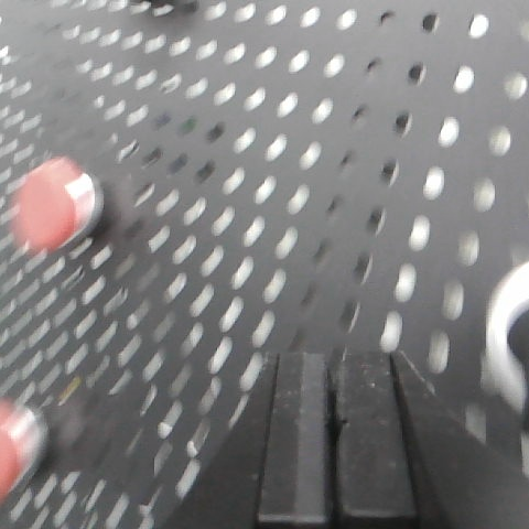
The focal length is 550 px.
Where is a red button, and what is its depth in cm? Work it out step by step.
Pixel: (55, 198)
Edge pixels: (28, 174), (73, 235)
Span in pixels = sqrt((73 - 28)^2 + (235 - 174)^2) = 76 px
Physical span ≈ 3.2 cm
Depth = focal length * physical span / span in pixels = 550 * 3.2 / 76 = 23.2 cm
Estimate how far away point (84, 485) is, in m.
0.251
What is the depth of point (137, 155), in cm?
24.7
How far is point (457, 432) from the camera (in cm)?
8.0
